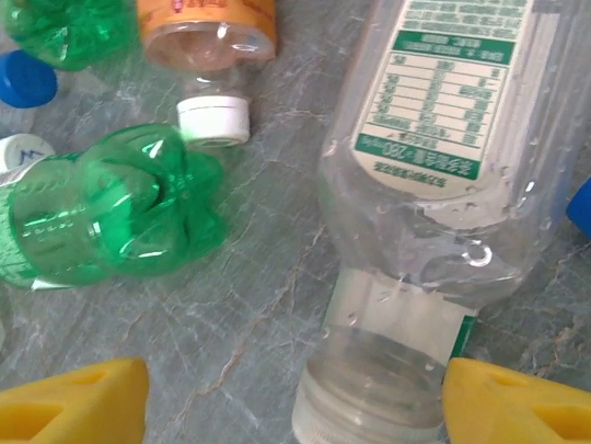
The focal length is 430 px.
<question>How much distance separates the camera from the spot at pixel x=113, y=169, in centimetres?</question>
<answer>The spot at pixel x=113, y=169 appears at a camera distance of 15.3 centimetres.</answer>
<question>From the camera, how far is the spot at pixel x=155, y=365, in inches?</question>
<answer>From the lens, the spot at pixel x=155, y=365 is about 7.9 inches away.</answer>
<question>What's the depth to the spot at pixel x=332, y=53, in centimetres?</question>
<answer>The spot at pixel x=332, y=53 lies at roughly 18.4 centimetres from the camera.</answer>
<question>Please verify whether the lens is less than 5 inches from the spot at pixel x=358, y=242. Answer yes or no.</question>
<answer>Yes.</answer>
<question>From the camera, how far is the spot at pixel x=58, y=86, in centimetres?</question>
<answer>From where the picture was taken, the spot at pixel x=58, y=86 is about 28.6 centimetres away.</answer>
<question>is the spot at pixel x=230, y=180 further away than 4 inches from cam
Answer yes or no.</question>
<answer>Yes.</answer>
